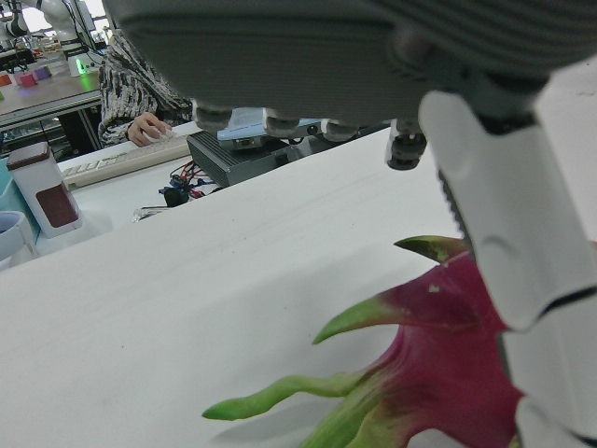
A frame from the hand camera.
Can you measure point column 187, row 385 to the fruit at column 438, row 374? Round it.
17cm
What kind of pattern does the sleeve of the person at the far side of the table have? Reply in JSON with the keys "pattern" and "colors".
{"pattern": "irregular streaks", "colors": ["black", "white"]}
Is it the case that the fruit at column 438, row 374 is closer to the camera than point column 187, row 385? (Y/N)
Y
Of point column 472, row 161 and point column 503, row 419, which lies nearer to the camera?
point column 472, row 161
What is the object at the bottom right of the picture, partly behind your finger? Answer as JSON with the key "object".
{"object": "dragon fruit"}
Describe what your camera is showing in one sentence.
A robotic hand reaches over a pink dragon fruit with green-tipped scales on a white table, while a person sits at a keyboard near some electronics in the background.
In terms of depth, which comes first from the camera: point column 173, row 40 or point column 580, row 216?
point column 173, row 40
